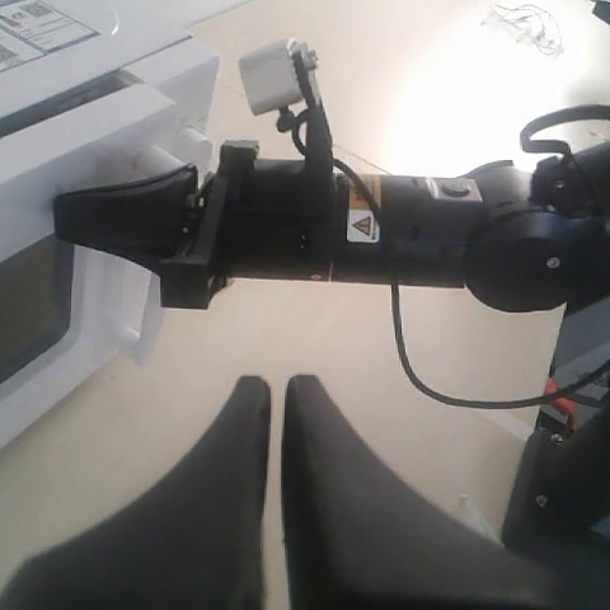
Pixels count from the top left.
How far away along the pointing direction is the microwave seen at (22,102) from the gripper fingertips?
0.233 m
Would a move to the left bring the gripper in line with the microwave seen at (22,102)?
yes
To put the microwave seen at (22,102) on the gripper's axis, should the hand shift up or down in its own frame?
up
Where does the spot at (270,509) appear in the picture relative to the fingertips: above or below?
below
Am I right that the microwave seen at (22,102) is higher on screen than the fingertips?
yes
